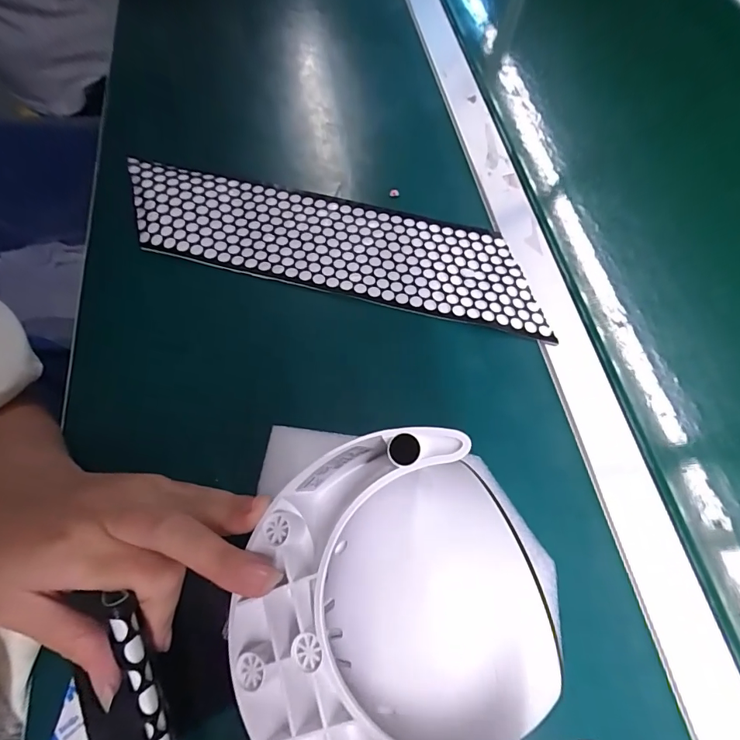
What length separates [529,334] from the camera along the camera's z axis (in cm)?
33.9

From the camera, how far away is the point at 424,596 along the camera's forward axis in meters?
0.161

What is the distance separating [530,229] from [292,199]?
0.213 metres

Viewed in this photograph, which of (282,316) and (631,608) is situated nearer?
(631,608)

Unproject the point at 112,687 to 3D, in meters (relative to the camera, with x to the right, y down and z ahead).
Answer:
(-0.096, 0.118, 0.161)

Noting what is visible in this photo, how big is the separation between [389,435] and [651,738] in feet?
0.819

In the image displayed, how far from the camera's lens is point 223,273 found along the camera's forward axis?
35.0 centimetres

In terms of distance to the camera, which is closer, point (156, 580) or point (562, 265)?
point (156, 580)

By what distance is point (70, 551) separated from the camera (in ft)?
0.529

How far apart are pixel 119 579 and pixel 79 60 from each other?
84.8cm

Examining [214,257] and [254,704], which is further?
[214,257]

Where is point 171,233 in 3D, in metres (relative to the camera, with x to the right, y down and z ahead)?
(-0.164, -0.113, 0.357)

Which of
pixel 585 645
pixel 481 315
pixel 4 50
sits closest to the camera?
pixel 585 645

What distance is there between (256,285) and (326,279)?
57 mm

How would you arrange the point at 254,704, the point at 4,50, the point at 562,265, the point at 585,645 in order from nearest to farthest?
1. the point at 254,704
2. the point at 585,645
3. the point at 562,265
4. the point at 4,50

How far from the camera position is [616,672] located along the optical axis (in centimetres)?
25.3

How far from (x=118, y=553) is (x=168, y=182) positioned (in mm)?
323

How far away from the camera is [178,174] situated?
381 mm

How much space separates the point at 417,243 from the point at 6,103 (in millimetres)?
894

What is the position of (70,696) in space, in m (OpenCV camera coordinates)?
(-0.158, 0.173, 0.228)

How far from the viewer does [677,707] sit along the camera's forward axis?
244 millimetres

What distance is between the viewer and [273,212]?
0.377 m

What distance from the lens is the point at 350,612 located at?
162 millimetres
